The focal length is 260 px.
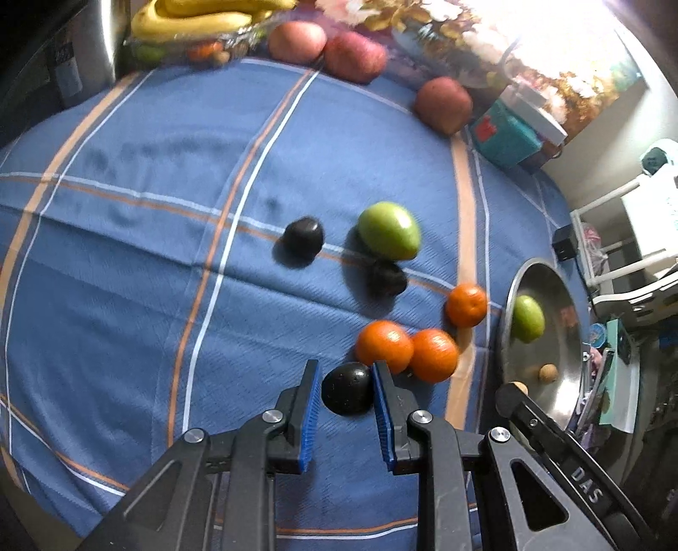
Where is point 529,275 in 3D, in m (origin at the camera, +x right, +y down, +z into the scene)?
(0.215, -0.027, 0.245)

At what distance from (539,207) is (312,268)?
16.87 inches

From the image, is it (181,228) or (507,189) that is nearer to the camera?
(181,228)

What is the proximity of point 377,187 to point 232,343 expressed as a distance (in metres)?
0.170

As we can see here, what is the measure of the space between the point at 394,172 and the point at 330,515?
0.953 feet

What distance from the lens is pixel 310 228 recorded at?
0.163 m

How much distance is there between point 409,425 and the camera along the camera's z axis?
0.077m

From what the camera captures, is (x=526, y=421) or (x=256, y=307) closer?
(x=526, y=421)

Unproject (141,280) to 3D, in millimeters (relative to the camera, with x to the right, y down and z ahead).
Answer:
(-131, -12, 132)

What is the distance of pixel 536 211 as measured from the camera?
33.3 cm

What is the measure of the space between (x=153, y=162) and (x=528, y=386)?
439 millimetres

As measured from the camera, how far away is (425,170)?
0.776 feet

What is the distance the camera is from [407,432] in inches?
2.99

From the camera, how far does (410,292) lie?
0.199 m

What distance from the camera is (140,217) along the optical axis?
0.450 ft

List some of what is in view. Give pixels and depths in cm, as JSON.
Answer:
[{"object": "dark plum", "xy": [346, 394], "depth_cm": 11.3}]

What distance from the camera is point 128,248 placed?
131 millimetres

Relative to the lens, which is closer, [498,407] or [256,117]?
[498,407]
